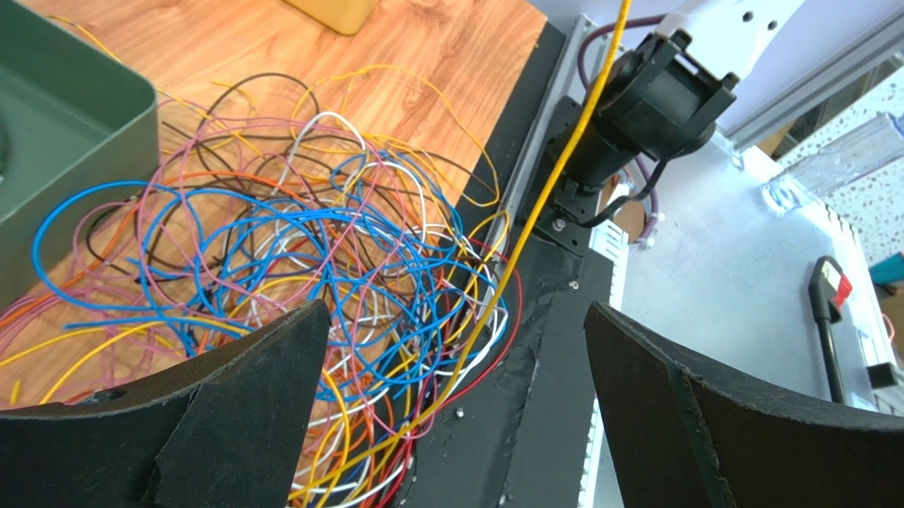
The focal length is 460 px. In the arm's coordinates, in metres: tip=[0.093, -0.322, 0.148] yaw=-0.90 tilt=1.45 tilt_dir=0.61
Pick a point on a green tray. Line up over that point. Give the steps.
Green tray: pixel (76, 101)
Going straight down, the gripper lands at: (355, 404)
Error right in the picture ~ -0.176 m
Error up in the picture ~ 0.141 m
Picture right, in the arm's axes = (cos(yaw), sin(yaw)) = (cos(-0.90), sin(-0.90)) = (0.622, -0.783)
Picture up, in the arm's axes = (-sin(yaw), cos(yaw)) = (0.783, 0.622)
Move = error right * picture right + error up * picture up = -0.176 * (0.622, -0.783) + 0.141 * (0.783, 0.622) = (0.001, 0.226) m
Goal = tip + move = (0.093, -0.322) + (0.001, 0.226) = (0.094, -0.096) m
Length of the move = sqrt(0.001**2 + 0.226**2) = 0.226 m
Lined up to begin with (within 0.02 m)? 0.226 >= 0.02, so no
